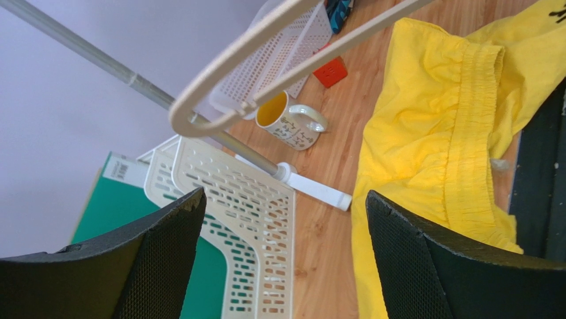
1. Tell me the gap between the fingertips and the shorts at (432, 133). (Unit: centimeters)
Looks like 36.4 cm.
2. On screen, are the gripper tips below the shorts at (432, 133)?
Yes.
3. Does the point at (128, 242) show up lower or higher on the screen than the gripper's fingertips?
In the image, the point at (128, 242) appears lower than the gripper's fingertips.
